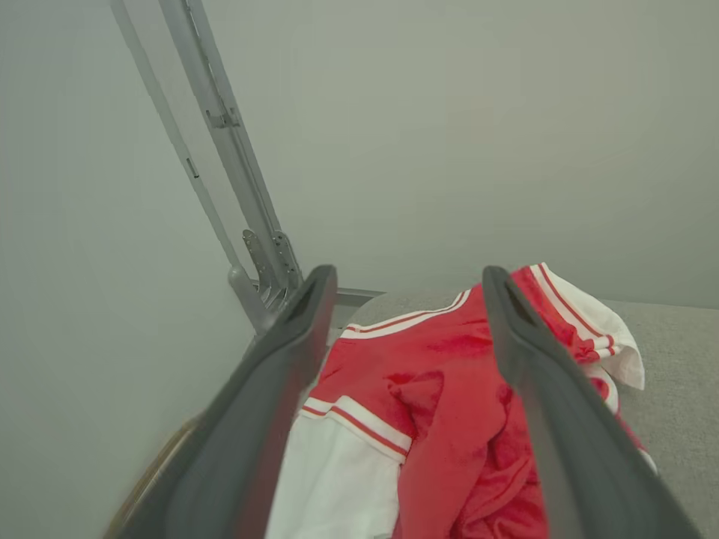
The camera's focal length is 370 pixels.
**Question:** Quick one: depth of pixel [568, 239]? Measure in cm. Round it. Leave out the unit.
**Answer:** 62

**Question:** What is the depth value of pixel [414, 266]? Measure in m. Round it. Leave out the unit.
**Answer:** 0.77

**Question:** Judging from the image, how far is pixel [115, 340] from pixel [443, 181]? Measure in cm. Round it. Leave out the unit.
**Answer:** 54

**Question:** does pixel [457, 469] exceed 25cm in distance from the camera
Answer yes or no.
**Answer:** No

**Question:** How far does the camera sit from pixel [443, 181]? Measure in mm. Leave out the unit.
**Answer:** 630

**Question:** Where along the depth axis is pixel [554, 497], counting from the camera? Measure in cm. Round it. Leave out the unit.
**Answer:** 6

